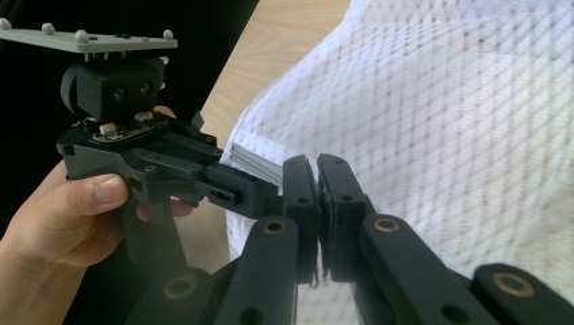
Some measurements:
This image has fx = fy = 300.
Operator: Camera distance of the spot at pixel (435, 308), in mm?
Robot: 45 millimeters
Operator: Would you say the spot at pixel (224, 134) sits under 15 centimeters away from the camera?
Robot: no
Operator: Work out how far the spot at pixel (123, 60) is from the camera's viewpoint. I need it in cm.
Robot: 14.4 centimeters
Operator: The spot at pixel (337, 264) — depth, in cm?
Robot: 7.6 centimeters
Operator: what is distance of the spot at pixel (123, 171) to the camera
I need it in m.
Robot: 0.133 meters
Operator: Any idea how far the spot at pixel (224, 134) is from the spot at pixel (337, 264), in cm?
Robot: 28.3 centimeters
